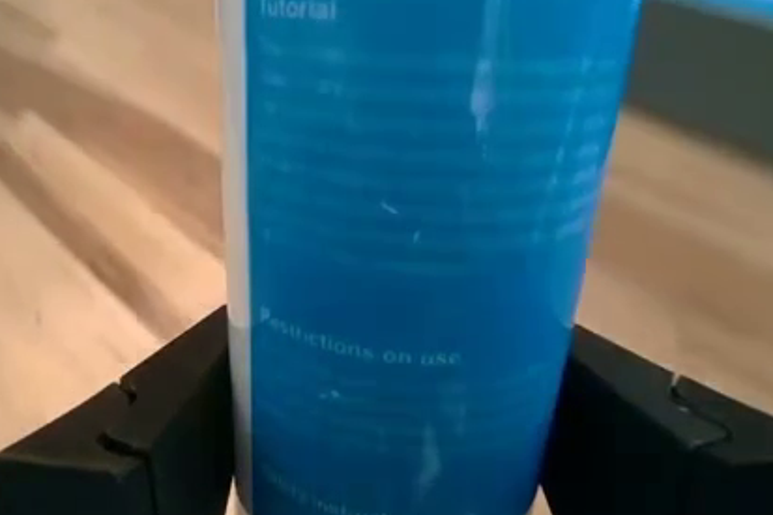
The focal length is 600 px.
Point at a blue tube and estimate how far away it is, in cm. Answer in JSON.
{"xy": [431, 2], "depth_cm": 5.4}
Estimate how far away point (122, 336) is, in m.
0.271
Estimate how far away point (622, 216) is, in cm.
24.8
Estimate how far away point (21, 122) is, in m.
0.382
